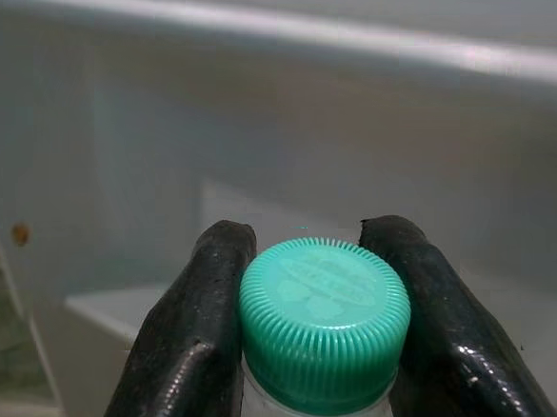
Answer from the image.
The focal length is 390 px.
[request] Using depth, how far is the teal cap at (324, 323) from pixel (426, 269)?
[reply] 0.023 metres
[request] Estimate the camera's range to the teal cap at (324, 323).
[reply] 0.060 metres
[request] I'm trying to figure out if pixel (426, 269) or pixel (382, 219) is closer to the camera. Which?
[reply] Pixel (426, 269)
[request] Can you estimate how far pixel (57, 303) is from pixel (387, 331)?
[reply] 0.293 metres
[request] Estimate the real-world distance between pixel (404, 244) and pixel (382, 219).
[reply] 0.013 metres
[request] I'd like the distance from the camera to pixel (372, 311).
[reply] 0.062 metres
